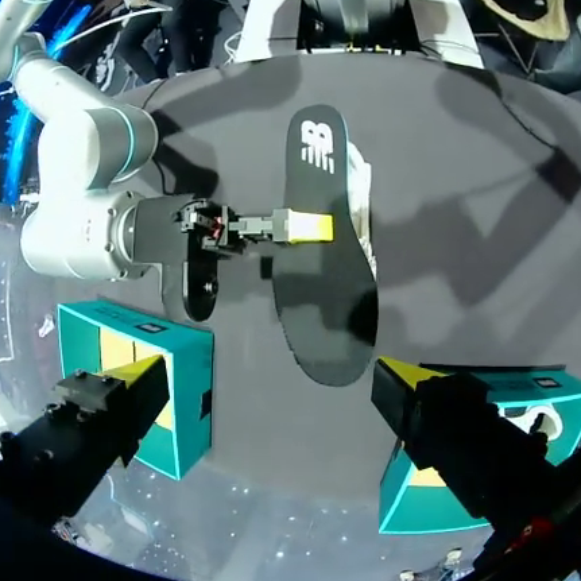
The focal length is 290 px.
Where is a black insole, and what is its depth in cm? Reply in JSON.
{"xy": [324, 281], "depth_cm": 23.9}
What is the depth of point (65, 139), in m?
0.233
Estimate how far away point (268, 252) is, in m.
0.520
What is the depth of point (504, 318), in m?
0.395
